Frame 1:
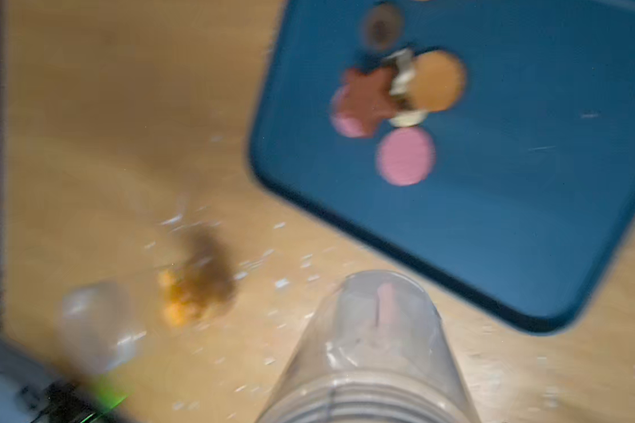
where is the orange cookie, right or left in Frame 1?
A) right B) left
A
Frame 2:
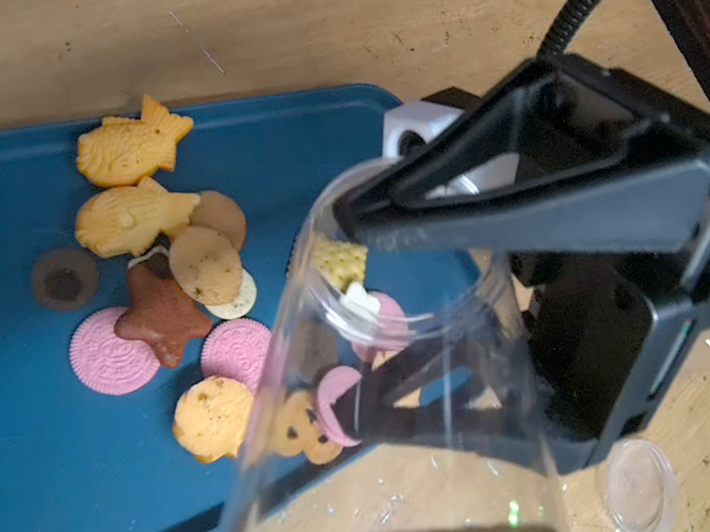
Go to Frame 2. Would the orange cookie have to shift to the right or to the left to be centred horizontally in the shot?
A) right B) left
A
